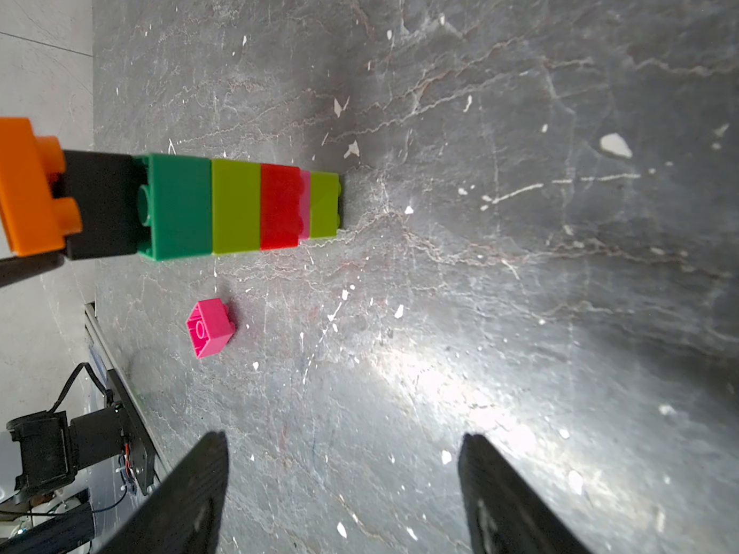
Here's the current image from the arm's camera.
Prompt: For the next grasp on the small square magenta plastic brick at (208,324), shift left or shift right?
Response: left

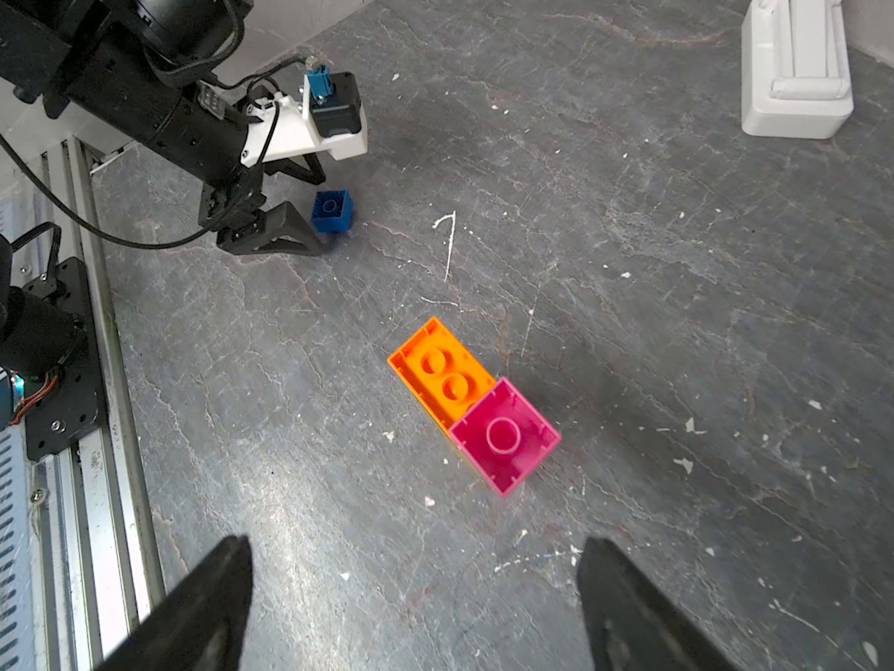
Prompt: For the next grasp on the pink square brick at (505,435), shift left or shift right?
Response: right

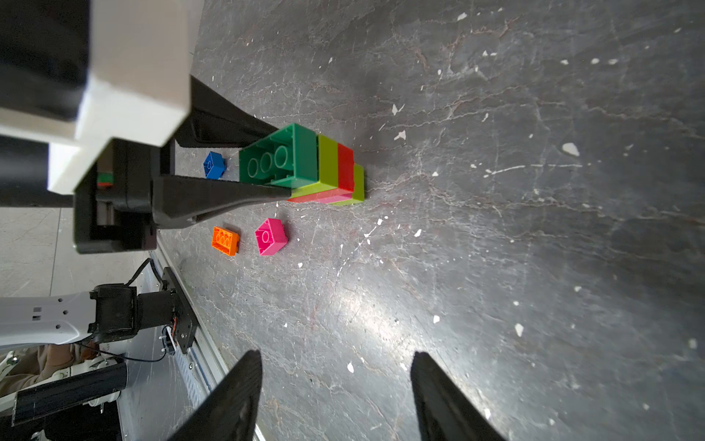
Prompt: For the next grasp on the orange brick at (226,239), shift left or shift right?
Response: left

